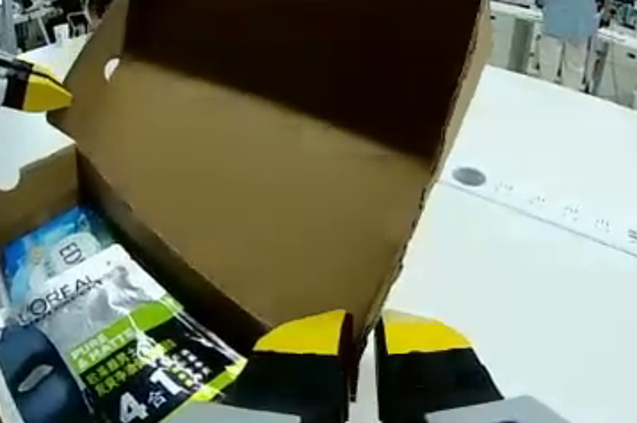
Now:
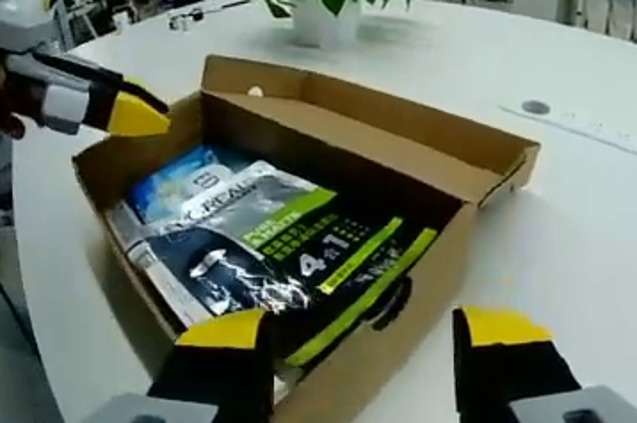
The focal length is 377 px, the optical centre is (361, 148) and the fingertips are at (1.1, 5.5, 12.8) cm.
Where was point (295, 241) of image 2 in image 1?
[121, 372]
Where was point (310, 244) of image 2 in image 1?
[136, 380]
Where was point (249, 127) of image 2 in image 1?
[113, 200]
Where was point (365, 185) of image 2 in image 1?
[206, 310]
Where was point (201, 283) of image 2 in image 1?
[26, 403]
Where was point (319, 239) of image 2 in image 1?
[147, 374]
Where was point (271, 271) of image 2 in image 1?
[90, 408]
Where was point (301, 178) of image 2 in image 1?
[151, 278]
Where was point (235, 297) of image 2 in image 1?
out of view
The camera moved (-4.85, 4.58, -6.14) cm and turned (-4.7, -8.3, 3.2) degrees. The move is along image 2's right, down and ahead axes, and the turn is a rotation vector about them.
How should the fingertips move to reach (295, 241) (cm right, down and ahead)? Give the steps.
Match in image 1: (121, 372)
Lens distortion: too large to triangulate
Depth ≈ 20.9 cm
Right of the camera ≈ -3.8 cm
Down from the camera ≈ 5.4 cm
Offset = (right, down, depth) - fingertips = (-3.8, 5.4, 20.9) - (1.1, 5.5, 12.8) = (-4.9, -0.1, 8.1) cm
Would the fingertips close on that exact spot? no
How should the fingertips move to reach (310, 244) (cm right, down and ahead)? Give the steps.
Match in image 1: (136, 380)
Lens distortion: too large to triangulate
Depth ≈ 20.8 cm
Right of the camera ≈ -2.9 cm
Down from the camera ≈ 5.5 cm
Offset = (right, down, depth) - fingertips = (-2.9, 5.5, 20.8) - (1.1, 5.5, 12.8) = (-4.0, 0.0, 8.0) cm
Would the fingertips close on that exact spot? no
